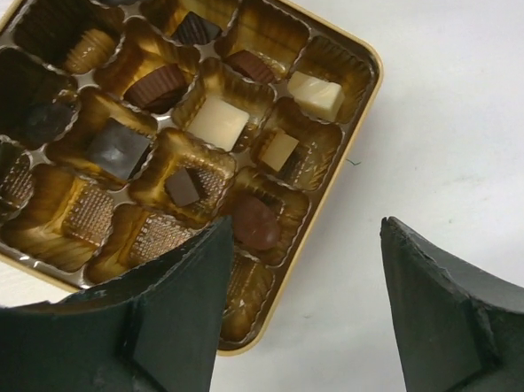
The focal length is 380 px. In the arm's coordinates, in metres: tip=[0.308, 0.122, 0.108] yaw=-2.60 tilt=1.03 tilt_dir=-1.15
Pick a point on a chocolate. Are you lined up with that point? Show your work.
Chocolate: at (117, 148)
Where the gripper would land if lowered vertically: (282, 226)
Gap right in the image ≈ -0.091 m
Gap up in the image ≈ 0.042 m
Image right, in the arm's axes = (cos(yaw), sin(yaw)) = (cos(-2.60), sin(-2.60)) = (-0.857, -0.516)
Image up, in the arm's axes = (-sin(yaw), cos(yaw)) = (0.516, -0.857)
Move = gap right × image right + gap up × image up = -0.091 × (-0.857, -0.516) + 0.042 × (0.516, -0.857) = (0.100, 0.011) m
New position = tip + move = (0.308, 0.122) + (0.100, 0.011) = (0.408, 0.133) m
Distance to move = √(0.100² + 0.011²) = 0.101 m
Lined up (within 0.02 m)? 0.101 ≥ 0.02, so no
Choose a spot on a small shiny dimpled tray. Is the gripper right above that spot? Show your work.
Small shiny dimpled tray: at (128, 99)
Where the gripper would land if lowered vertically: (282, 226)
Gap right in the image ≈ -0.087 m
Gap up in the image ≈ 0.070 m
Image right, in the arm's axes = (cos(yaw), sin(yaw)) = (cos(-2.60), sin(-2.60)) = (-0.857, -0.516)
Image up, in the arm's axes = (-sin(yaw), cos(yaw)) = (0.516, -0.857)
Move = gap right × image right + gap up × image up = -0.087 × (-0.857, -0.516) + 0.070 × (0.516, -0.857) = (0.111, -0.015) m
New position = tip + move = (0.308, 0.122) + (0.111, -0.015) = (0.419, 0.107) m
Distance to move = √(0.111² + (-0.015)²) = 0.112 m
Lined up (within 0.02 m)? 0.112 ≥ 0.02, so no
